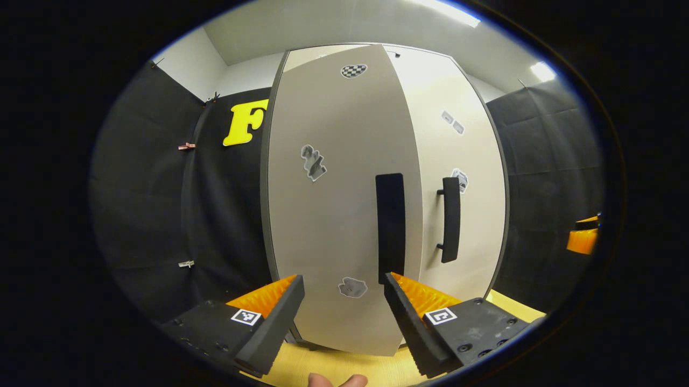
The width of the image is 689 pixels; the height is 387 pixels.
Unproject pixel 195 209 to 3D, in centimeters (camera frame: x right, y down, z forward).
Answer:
(-82.6, 8.0, 69.3)

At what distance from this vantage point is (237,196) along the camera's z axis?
0.774 metres

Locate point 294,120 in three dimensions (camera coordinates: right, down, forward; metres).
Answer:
(-0.091, -0.160, 0.281)

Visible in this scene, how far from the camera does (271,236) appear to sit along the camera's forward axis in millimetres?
293

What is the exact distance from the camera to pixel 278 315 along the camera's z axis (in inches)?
2.99

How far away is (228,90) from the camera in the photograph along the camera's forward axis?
2.517 feet

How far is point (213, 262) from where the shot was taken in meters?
0.702

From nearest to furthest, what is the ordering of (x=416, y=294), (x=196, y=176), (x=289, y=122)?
(x=416, y=294) → (x=289, y=122) → (x=196, y=176)

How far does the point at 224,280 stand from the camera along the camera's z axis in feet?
2.331

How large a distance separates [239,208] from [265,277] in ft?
1.462

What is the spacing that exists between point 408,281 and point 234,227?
900mm

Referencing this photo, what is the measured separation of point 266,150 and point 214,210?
724mm

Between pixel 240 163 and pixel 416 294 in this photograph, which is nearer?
pixel 416 294

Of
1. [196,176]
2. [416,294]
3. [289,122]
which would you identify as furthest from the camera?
[196,176]

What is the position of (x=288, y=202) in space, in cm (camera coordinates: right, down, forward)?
(-9.4, 1.2, 28.1)

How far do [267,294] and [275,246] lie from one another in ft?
0.674

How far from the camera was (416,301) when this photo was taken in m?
0.089

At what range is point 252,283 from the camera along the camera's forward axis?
0.757m

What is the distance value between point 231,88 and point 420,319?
4.697 ft

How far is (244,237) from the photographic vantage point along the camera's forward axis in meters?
0.770

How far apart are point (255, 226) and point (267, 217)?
60.0cm

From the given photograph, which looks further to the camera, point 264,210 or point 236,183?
point 236,183
